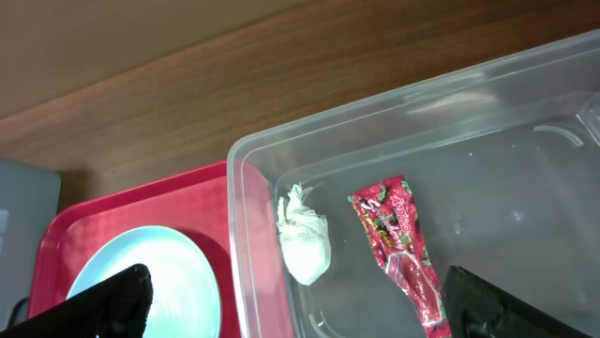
Forward gap along the tool axis between gripper tips and the red snack wrapper?
(A) 6 cm (B) 10 cm (C) 17 cm
(C)
In end-effector terms, how much left/right and up/down until the tool tip points at the light blue plate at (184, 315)?
(A) right 11 cm, down 19 cm (B) left 11 cm, down 19 cm (C) left 11 cm, up 19 cm (D) right 11 cm, up 19 cm
(B)
tcp to the white tissue along the approach axis, how far
(A) 11 cm (B) 16 cm
(B)
Relative to where the hand is now, is the red snack wrapper left or right?
(A) right (B) left
(A)
